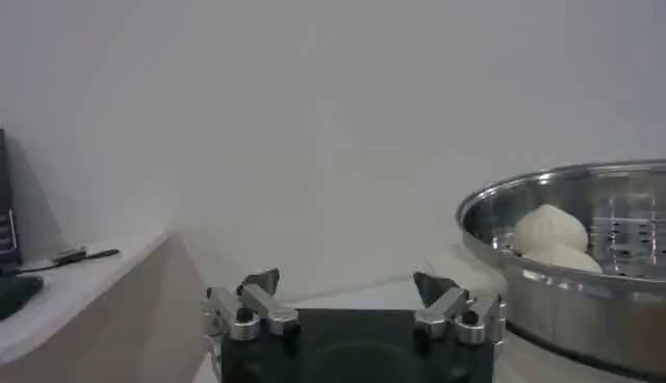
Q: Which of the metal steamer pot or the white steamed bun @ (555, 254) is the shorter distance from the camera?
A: The metal steamer pot
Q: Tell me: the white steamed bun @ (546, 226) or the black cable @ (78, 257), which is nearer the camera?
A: The white steamed bun
